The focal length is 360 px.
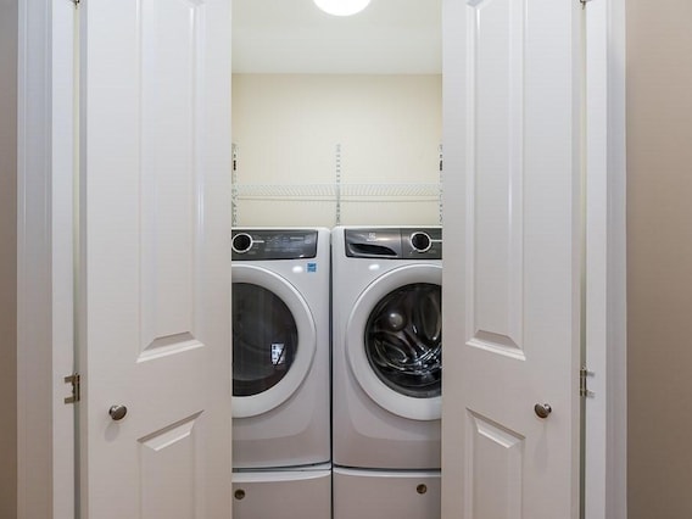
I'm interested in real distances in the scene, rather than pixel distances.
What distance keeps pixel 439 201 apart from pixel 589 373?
1450mm

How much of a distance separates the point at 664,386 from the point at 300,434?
1.15m

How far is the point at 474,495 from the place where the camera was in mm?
1047

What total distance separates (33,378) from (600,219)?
1230 millimetres

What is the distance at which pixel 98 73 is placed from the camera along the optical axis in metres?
0.76

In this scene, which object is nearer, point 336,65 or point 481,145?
point 481,145

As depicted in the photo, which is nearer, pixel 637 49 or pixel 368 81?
pixel 637 49

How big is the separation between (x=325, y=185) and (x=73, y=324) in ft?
4.97

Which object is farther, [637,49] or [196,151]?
[196,151]

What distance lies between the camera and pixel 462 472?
107 centimetres

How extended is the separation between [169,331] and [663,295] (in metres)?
1.11

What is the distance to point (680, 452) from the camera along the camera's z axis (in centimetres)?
75

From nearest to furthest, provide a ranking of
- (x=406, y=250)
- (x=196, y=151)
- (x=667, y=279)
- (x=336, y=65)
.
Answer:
(x=667, y=279)
(x=196, y=151)
(x=406, y=250)
(x=336, y=65)

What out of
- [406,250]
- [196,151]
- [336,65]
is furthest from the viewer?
[336,65]

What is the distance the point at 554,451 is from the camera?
805mm

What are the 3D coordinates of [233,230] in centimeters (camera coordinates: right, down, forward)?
(-46, -12, 149)

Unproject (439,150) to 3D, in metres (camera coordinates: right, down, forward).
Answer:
(0.55, -0.64, 2.13)

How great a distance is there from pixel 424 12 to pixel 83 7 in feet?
4.53

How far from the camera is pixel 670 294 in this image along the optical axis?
749 millimetres

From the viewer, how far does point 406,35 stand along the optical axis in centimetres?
178

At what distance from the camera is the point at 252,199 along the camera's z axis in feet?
6.95

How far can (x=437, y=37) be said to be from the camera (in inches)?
70.3

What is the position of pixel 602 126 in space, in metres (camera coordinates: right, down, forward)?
(0.54, -0.28, 0.77)
